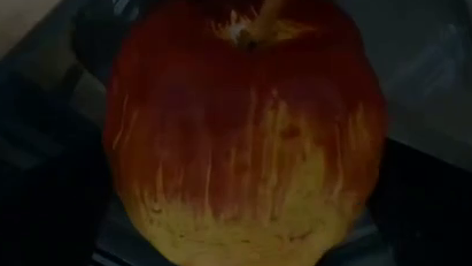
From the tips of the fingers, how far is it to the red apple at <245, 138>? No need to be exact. about 0.04 metres
